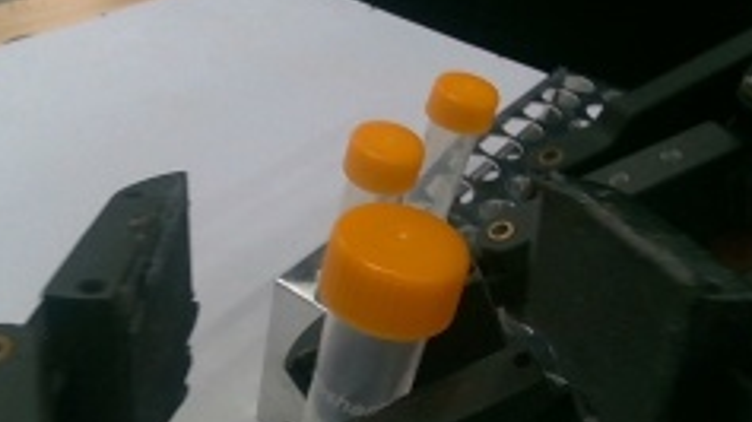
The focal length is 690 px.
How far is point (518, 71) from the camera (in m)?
0.53
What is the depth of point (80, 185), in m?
0.36
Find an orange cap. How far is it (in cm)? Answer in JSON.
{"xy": [398, 255], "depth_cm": 10.1}
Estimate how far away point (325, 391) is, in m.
0.12
